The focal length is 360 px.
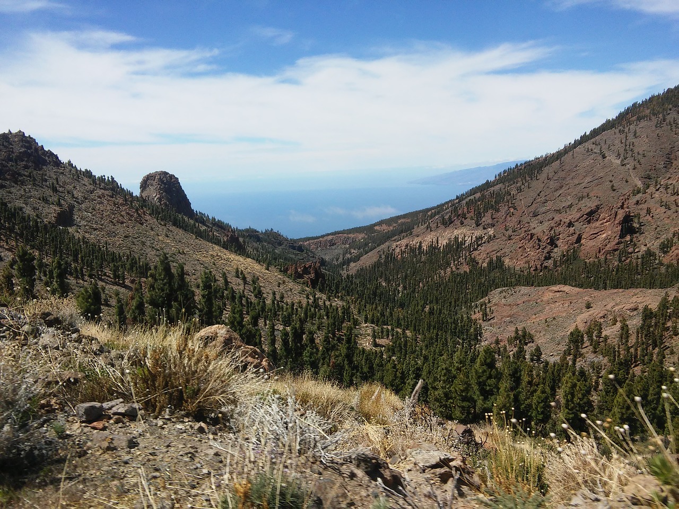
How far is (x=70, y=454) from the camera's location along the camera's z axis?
2615 millimetres

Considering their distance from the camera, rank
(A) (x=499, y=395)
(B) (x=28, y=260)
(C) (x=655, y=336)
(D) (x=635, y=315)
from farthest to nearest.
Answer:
(D) (x=635, y=315), (C) (x=655, y=336), (B) (x=28, y=260), (A) (x=499, y=395)

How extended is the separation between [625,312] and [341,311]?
145 ft

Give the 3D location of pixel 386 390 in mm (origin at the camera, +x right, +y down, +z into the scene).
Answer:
(1396, 4001, 10633)

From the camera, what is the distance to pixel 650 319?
47.2 metres

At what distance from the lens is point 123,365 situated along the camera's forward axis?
4.04m

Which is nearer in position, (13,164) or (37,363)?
(37,363)

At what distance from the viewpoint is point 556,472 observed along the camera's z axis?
10.5 feet

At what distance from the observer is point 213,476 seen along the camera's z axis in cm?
246

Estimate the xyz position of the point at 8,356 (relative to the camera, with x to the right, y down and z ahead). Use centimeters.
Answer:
(-309, 95, 337)

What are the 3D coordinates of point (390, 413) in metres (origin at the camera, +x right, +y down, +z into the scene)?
(0.86, 2.71, 6.14)

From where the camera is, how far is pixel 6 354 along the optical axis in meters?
3.41

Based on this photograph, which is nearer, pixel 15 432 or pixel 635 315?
pixel 15 432

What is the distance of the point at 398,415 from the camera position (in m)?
5.71

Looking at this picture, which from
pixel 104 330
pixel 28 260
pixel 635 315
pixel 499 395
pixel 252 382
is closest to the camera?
pixel 252 382

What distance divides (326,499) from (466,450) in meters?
3.78

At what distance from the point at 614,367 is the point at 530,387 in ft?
44.1

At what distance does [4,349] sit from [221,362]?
2044mm

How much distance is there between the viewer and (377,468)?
3162 millimetres

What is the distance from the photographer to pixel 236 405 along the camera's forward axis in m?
4.02

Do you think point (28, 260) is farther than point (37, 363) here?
Yes

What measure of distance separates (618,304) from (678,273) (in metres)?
34.8

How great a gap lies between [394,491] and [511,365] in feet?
111
